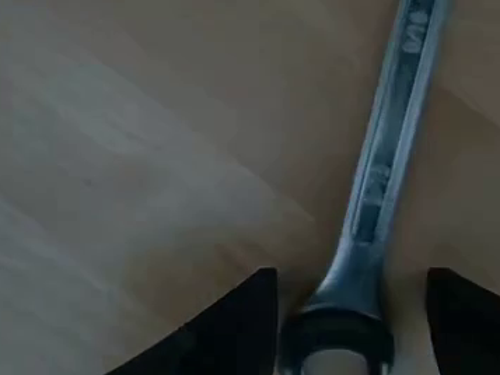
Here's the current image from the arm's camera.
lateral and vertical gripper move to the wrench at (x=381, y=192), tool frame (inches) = 0.3 right, 0.8 up
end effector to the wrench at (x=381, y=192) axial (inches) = 0.2
